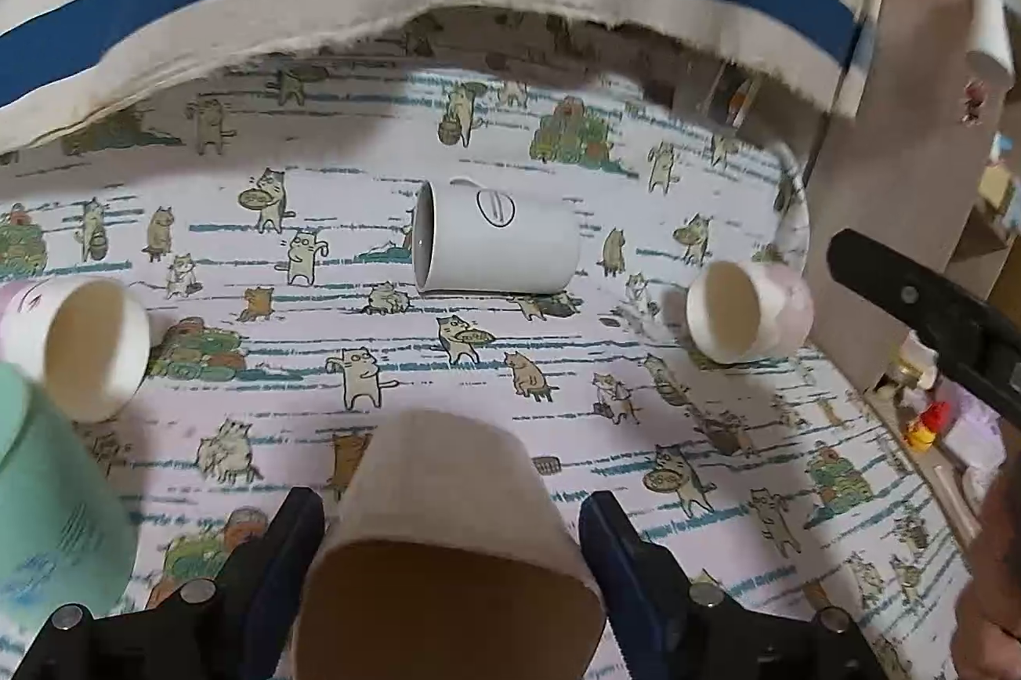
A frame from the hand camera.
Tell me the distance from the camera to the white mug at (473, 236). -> 0.308m
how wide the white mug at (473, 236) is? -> 0.074m
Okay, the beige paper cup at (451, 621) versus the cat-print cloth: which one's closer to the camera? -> the beige paper cup
